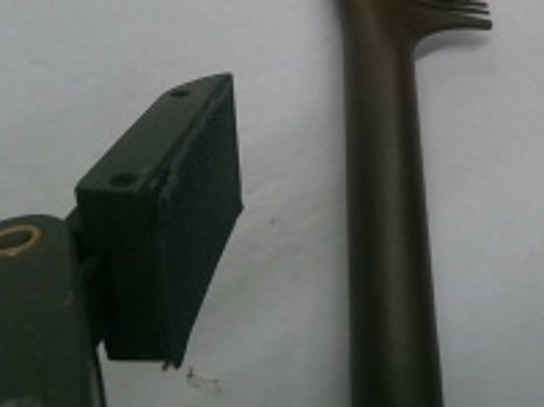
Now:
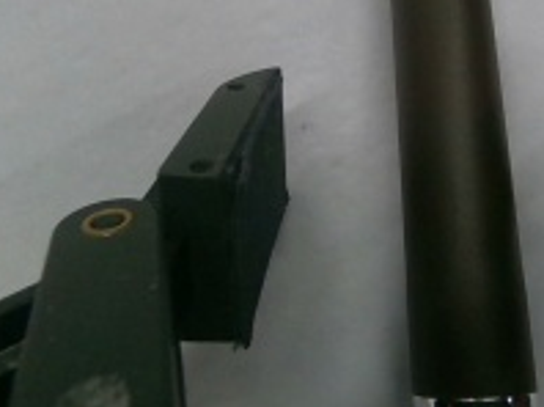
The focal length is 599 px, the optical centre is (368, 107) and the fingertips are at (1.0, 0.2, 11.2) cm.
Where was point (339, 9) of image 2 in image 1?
[303, 127]
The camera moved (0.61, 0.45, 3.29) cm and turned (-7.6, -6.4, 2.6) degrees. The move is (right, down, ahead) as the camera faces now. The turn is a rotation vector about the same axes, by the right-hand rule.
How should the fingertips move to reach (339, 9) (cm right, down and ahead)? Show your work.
Match in image 1: (303, 127)
Lens distortion: small
Corrected for the turn = (303, 127) rotated by (7.6, 6.4, -2.6) degrees = (369, 49)
Disparity in y = 49 − 9 = 40 px
Pixels from centre = 49 − 107 = -58 px
Depth = (focal length × move down − pixels from centre × move ahead) / disparity = (599 × 0.45 − (-58) × 3.29) / 40 = (269.55 − (-190.82)) / 40 = 460.37 / 40 = 11.5 cm
Right of the camera = (x − centre x) × depth / focal length = (339 − 368) × 11.5 / 599 = -0.6 cm
Down from the camera = (y − centre y) × depth / focal length = (9 − 107) × 11.5 / 599 = -1.9 cm
From the fingertips = (right, down, depth) − fingertips = (-0.6, -1.9, 11.5) − (1.0, 0.2, 11.2) = (-1.6, -2.1, 0.3) cm
Would the fingertips close on that exact spot? no
